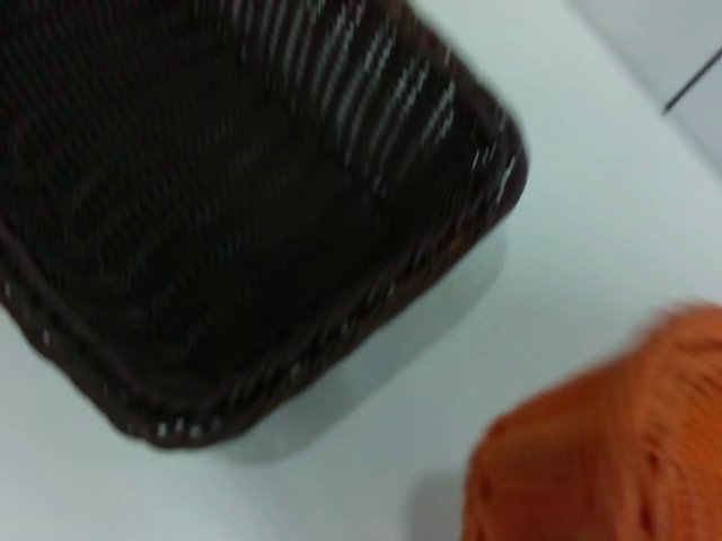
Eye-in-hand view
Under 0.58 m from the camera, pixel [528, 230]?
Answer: Yes
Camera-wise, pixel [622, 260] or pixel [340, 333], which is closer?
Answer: Pixel [340, 333] is nearer.
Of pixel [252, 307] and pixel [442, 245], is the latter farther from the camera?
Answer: No
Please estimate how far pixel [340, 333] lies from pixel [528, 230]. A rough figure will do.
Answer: Roughly 0.20 m in a straight line.
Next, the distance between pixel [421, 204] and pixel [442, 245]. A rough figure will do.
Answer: 0.08 m
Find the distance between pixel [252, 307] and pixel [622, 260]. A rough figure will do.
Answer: 0.22 m or so.
